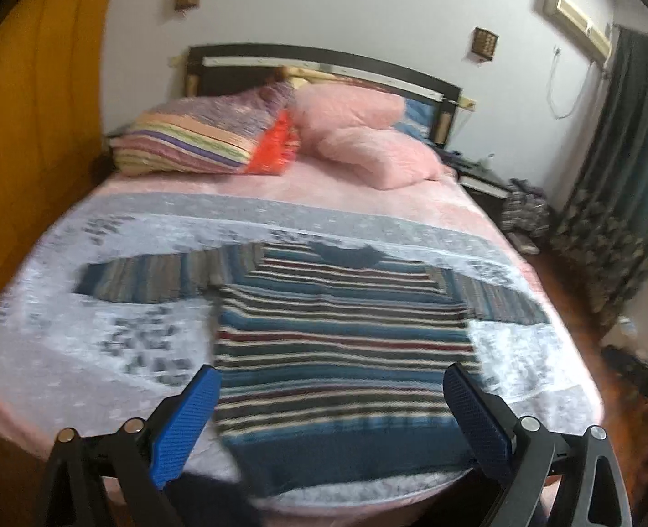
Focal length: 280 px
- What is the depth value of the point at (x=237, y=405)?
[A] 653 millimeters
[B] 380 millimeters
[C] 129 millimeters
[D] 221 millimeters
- B
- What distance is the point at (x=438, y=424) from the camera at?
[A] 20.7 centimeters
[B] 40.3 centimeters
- B
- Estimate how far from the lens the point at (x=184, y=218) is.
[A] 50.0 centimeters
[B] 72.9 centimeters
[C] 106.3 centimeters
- B
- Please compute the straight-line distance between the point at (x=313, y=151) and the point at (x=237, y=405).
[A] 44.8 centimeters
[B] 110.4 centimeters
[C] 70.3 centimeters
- B
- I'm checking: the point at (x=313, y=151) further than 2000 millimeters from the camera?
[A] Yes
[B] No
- B
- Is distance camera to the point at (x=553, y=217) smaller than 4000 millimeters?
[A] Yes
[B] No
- A
